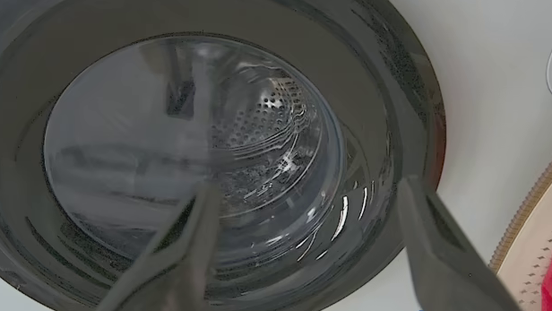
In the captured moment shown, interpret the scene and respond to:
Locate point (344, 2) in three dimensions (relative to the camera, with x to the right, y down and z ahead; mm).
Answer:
(54, -119, 328)

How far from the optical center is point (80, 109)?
16.35 inches

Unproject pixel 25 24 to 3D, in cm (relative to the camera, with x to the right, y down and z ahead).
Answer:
(-18.8, -9.8, 32.8)

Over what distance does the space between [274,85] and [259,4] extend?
0.123 meters

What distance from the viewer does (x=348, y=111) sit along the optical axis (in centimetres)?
39.0

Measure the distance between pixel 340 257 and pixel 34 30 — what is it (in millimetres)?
378

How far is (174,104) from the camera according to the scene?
0.451 m

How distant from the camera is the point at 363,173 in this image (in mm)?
441

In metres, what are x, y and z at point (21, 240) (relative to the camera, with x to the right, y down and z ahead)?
(-0.259, 0.086, 0.465)

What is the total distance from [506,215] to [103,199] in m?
0.474

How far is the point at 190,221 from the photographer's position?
0.305ft

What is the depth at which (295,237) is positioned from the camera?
0.527 metres

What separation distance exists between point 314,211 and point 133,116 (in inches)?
8.76

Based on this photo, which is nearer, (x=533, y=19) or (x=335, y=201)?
(x=533, y=19)

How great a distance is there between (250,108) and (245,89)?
24 millimetres

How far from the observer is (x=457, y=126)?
44.7 centimetres

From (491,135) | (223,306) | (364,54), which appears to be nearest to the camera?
(364,54)

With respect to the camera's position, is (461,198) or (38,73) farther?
(461,198)

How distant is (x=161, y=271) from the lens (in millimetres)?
81

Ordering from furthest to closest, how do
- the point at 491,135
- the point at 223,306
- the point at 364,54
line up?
the point at 223,306, the point at 491,135, the point at 364,54

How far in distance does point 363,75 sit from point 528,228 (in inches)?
9.89

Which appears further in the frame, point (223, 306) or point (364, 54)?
point (223, 306)

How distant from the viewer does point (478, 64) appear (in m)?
0.406
